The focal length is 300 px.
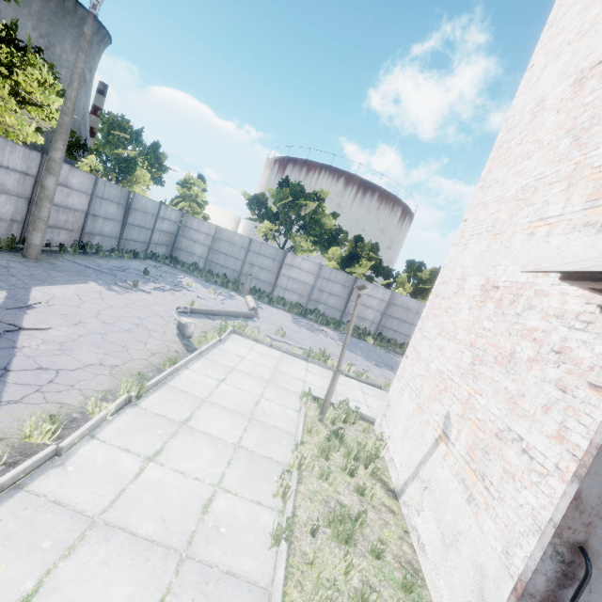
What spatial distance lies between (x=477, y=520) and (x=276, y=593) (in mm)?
2374

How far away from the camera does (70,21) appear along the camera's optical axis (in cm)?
7494

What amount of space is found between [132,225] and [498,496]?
67.6ft

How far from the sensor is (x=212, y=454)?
15.6 ft

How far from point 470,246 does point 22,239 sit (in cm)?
1567

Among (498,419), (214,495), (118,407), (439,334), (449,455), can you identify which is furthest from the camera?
(439,334)

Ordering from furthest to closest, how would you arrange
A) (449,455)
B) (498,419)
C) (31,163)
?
1. (31,163)
2. (449,455)
3. (498,419)

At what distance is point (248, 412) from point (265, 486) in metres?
1.95

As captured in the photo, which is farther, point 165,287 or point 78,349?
point 165,287

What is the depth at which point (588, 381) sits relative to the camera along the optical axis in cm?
283

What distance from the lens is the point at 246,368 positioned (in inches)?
335

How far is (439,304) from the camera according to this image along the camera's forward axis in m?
6.68

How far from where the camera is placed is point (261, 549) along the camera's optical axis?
3.55 m

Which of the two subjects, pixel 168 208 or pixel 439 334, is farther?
pixel 168 208

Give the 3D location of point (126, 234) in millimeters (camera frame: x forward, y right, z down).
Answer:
(18125, -10507, -3993)

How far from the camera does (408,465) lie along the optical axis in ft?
17.9

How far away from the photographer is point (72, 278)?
10523mm

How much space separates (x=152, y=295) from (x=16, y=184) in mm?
6238

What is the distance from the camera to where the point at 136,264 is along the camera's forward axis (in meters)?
16.5

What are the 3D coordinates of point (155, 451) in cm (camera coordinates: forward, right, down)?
(441, -213, 220)

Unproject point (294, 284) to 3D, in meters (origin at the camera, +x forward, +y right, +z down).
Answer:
(23.64, -0.48, -1.29)

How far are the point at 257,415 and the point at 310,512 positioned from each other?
234 cm

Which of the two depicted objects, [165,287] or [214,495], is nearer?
[214,495]
